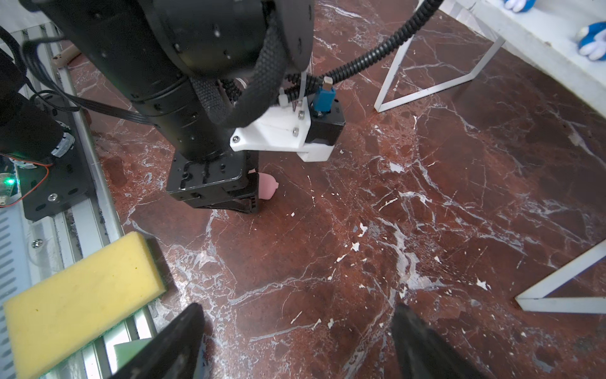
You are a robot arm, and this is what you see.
Give the distance from the end effector fingertips to the yellow sponge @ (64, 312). Measure in inches.
Something like 9.5 inches.
